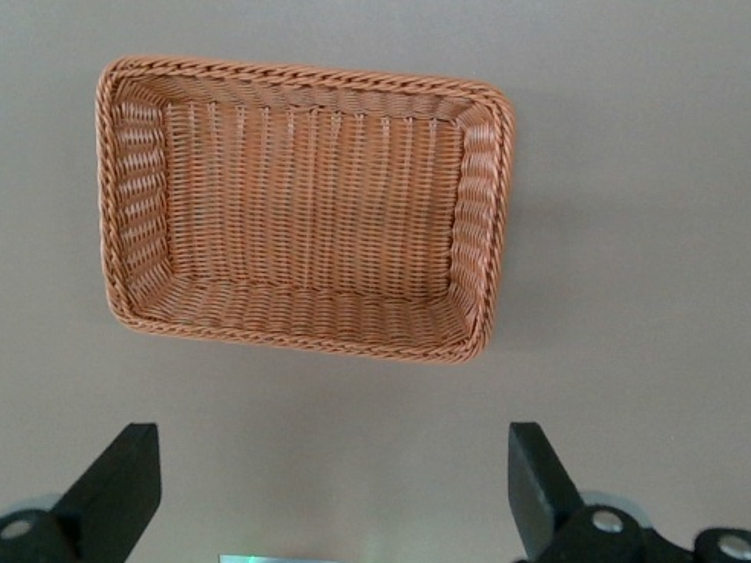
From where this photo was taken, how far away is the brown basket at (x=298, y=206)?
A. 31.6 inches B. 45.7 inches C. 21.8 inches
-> C
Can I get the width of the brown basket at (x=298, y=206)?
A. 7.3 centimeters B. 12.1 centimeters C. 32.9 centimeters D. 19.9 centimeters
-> C
